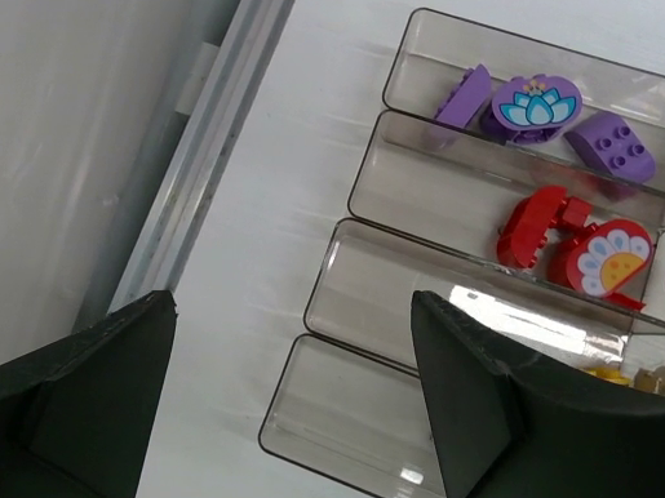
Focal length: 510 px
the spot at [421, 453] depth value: 14.3 inches.
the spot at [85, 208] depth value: 16.0 inches.
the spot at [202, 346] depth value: 14.8 inches.
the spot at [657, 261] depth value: 14.7 inches.
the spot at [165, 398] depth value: 14.6 inches.
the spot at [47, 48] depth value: 12.0 inches.
